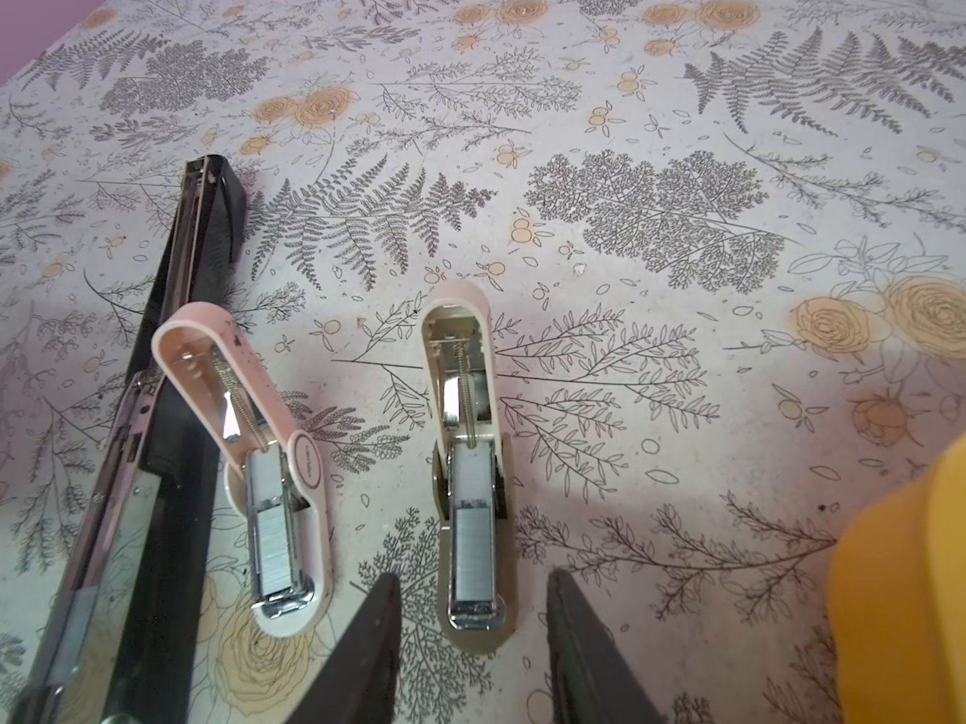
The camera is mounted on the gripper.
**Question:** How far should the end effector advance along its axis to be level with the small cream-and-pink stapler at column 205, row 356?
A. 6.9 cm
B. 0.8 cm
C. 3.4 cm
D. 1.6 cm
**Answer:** A

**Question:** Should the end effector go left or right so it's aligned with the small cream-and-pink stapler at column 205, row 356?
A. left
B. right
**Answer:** A

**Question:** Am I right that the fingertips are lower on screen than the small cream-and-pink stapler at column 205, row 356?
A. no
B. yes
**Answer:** B

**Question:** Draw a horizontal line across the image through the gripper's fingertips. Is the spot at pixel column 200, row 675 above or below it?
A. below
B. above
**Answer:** A

